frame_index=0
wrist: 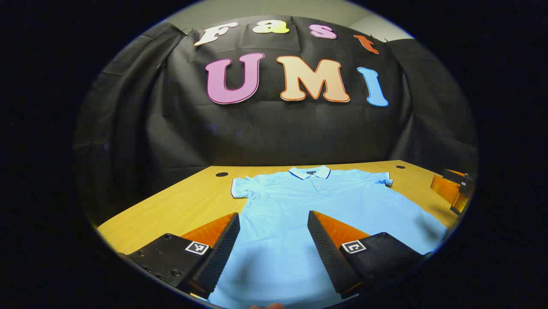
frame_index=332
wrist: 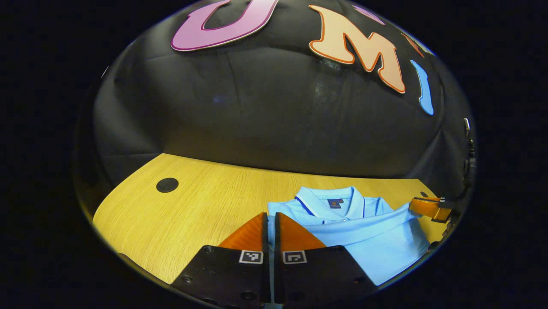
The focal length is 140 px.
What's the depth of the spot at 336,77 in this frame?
approx. 22.5 cm
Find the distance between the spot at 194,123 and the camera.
approx. 27.6 cm
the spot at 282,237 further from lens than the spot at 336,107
no
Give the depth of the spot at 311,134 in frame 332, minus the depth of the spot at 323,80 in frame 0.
-21.5 cm
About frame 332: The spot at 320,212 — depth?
approx. 22.0 cm
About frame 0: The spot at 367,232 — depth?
approx. 15.2 cm
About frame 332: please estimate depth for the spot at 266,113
approx. 26.9 cm
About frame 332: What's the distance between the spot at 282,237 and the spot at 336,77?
approx. 32.5 cm
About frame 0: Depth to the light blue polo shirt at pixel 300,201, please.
approx. 28.6 cm
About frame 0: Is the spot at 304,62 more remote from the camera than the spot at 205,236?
yes
